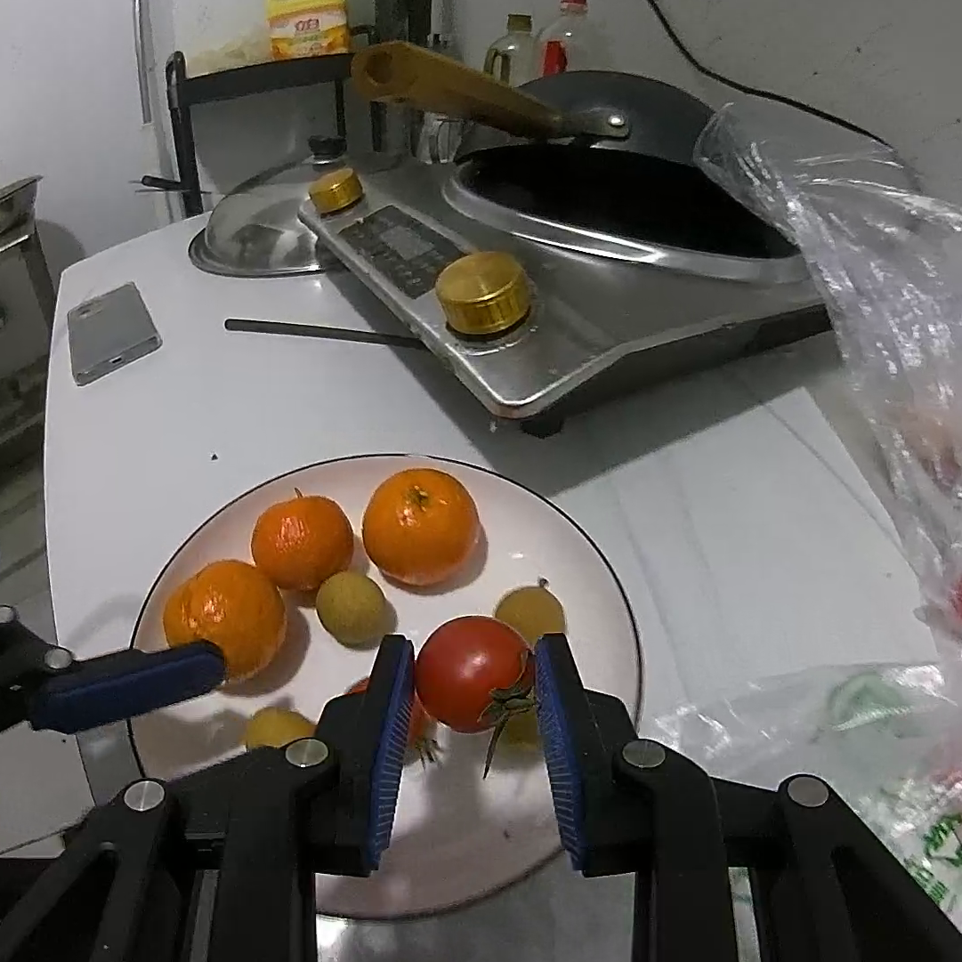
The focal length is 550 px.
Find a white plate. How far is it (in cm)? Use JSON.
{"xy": [596, 565], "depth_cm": 19.5}
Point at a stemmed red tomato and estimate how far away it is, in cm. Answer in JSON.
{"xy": [476, 672], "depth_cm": 11.3}
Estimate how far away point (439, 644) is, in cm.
11.9
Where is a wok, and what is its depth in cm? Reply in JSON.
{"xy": [614, 165], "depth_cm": 33.0}
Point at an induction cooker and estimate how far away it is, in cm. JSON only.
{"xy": [552, 325], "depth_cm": 22.6}
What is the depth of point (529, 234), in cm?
28.5
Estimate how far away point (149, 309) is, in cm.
40.8
